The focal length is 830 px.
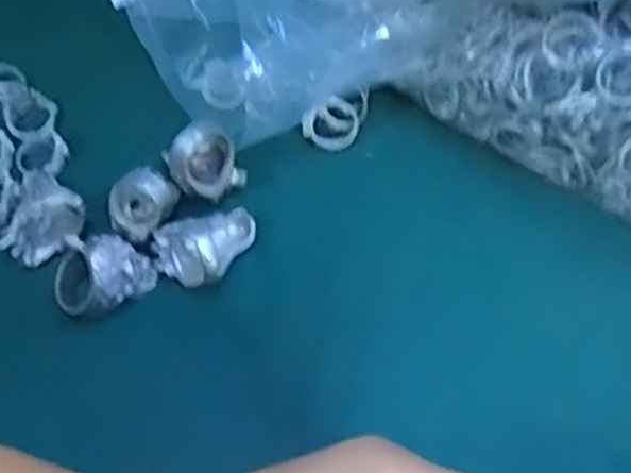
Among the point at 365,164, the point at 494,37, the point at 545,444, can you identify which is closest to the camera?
the point at 545,444

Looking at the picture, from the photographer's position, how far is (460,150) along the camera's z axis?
35.4cm

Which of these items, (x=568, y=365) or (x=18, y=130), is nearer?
(x=568, y=365)

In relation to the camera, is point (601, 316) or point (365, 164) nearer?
point (601, 316)

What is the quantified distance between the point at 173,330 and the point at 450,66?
150 millimetres

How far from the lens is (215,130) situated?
32.6 centimetres

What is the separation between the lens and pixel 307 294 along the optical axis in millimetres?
314

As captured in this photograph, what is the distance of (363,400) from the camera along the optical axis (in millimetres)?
292

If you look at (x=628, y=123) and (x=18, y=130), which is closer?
(x=628, y=123)

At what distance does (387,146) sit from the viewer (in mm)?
357

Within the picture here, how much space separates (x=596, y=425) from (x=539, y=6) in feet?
0.502

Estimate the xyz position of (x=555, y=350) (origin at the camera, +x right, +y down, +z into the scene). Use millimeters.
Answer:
(86, 41, 299)

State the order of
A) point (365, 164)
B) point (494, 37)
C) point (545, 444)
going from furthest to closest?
point (365, 164) > point (494, 37) > point (545, 444)

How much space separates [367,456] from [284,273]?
0.124m

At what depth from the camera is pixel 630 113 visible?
30.4 centimetres

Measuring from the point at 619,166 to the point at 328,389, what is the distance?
0.141 metres

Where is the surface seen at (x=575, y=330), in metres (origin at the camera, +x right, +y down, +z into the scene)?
(0.095, 0.034, 0.305)

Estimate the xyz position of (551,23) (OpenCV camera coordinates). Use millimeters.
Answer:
(89, -80, 311)

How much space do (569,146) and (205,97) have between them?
0.154 m

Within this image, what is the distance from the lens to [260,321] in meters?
0.311

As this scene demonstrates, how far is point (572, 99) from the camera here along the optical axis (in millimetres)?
311

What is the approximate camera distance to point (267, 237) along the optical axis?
0.330 metres

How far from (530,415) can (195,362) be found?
0.397ft
